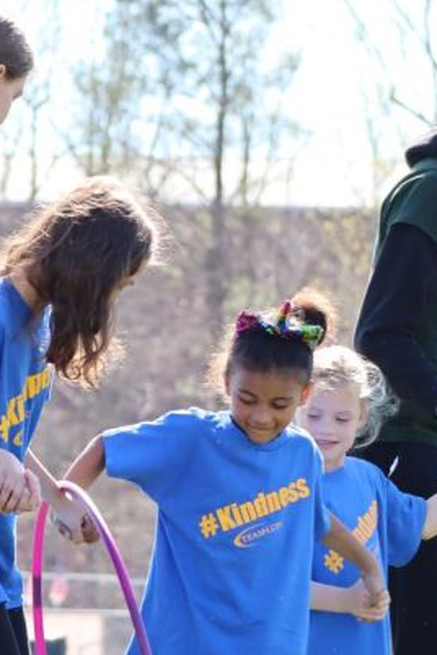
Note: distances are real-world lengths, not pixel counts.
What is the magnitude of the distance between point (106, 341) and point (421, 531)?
3.85 feet

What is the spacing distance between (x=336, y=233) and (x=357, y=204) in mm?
1803

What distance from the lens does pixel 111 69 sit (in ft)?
234

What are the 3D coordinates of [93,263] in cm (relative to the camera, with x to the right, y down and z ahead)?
(-29, -15, 1007)

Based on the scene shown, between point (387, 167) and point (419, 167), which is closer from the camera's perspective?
point (419, 167)

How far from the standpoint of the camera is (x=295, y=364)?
1047cm

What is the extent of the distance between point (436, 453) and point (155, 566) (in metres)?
1.06

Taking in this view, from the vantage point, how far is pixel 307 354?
10.5 metres

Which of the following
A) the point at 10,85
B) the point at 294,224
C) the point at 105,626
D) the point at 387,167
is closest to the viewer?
the point at 10,85

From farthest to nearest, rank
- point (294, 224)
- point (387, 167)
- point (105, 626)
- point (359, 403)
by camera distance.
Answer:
point (294, 224)
point (387, 167)
point (105, 626)
point (359, 403)

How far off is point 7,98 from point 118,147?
61606 millimetres

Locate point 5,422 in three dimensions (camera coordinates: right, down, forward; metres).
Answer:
(-0.50, 0.22, 10.14)

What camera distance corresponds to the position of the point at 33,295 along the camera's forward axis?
33.4 feet

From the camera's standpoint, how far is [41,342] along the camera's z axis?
33.7 ft

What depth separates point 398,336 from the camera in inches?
424

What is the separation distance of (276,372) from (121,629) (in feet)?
119

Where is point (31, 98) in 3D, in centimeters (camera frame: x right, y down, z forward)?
(-305, -374, 7089)

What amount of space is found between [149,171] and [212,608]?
6145 centimetres

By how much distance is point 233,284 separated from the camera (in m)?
74.9

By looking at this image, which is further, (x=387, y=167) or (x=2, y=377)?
(x=387, y=167)

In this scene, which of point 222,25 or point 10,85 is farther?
point 222,25

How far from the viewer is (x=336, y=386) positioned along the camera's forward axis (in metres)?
11.4

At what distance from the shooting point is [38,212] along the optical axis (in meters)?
10.7
